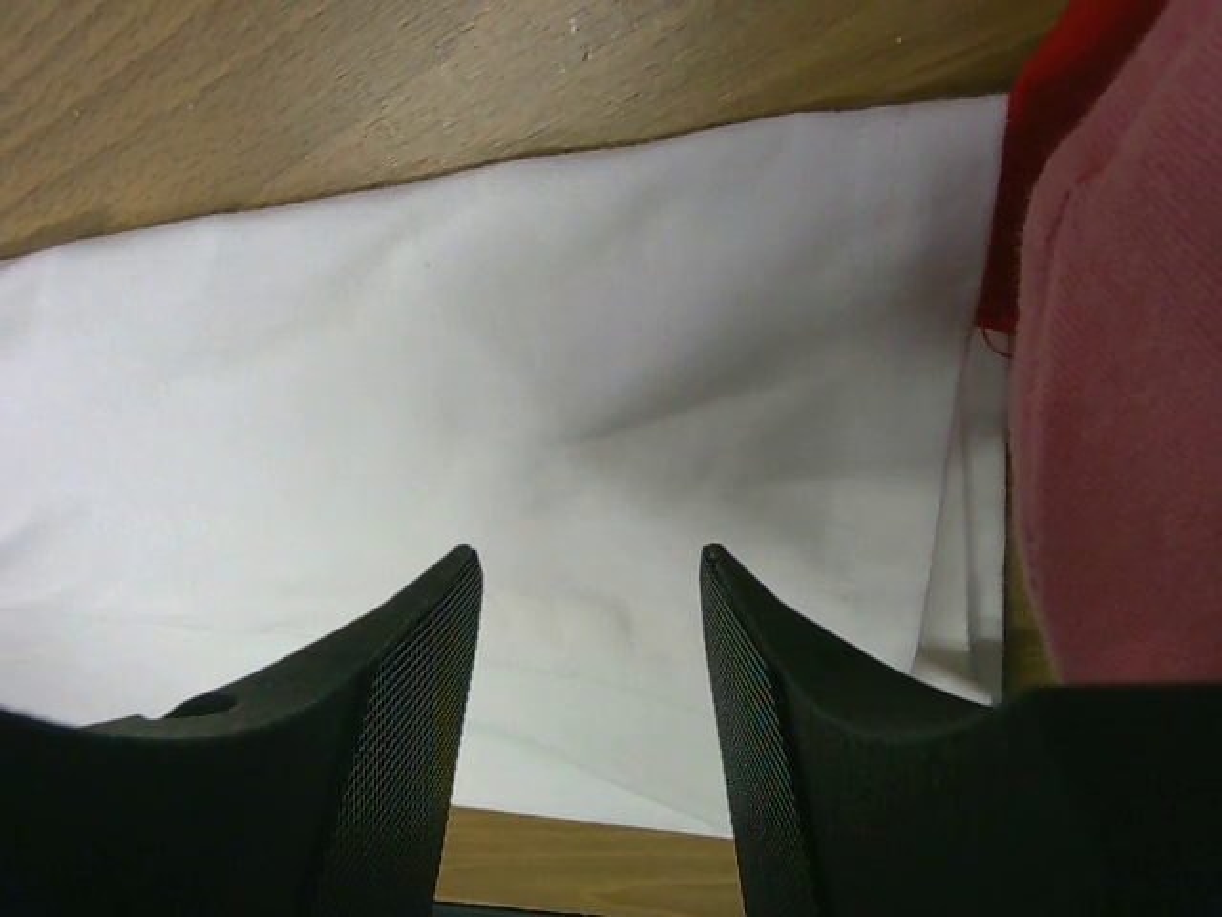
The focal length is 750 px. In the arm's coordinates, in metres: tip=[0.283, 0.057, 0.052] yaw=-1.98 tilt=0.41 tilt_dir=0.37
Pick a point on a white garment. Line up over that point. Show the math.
White garment: at (583, 367)
Spot straight below the gripper: (638, 457)
Offset right in the picture ~ -0.013 m
Offset up in the picture ~ 0.023 m
Picture right, in the arm's axes = (cos(yaw), sin(yaw)) = (cos(-1.98), sin(-1.98)) = (-0.398, -0.917)
Picture up, in the arm's axes = (-sin(yaw), cos(yaw)) = (0.917, -0.398)
Move = offset right * picture right + offset up * picture up = -0.013 * (-0.398, -0.917) + 0.023 * (0.917, -0.398) = (0.026, 0.003) m
Goal = tip + move = (0.283, 0.057) + (0.026, 0.003) = (0.309, 0.060) m
Length of the move = sqrt(0.026**2 + 0.003**2) = 0.026 m
Lined up already (within 0.02 m)? 0.026 >= 0.02, so no
